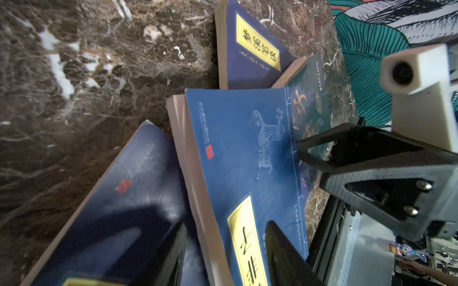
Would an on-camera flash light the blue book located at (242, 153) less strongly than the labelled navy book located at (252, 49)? No.
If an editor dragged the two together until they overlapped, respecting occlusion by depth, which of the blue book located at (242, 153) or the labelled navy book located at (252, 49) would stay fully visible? The blue book.
